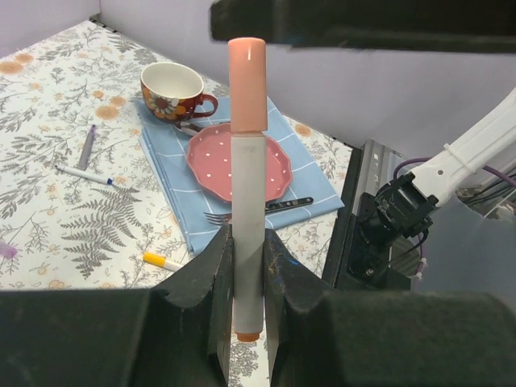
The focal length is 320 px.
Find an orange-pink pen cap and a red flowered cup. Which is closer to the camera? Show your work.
Orange-pink pen cap: at (246, 85), depth ~ 10.5 cm
Red flowered cup: at (172, 90), depth ~ 61.1 cm
Compare the depths: 10.5 < 61.1
Closer to the camera: orange-pink pen cap
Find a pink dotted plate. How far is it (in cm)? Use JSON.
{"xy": [275, 166], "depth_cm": 60.9}
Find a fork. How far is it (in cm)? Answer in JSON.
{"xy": [289, 205], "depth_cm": 55.9}
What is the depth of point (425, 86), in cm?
64.6
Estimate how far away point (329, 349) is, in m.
0.035
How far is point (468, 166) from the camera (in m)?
0.421
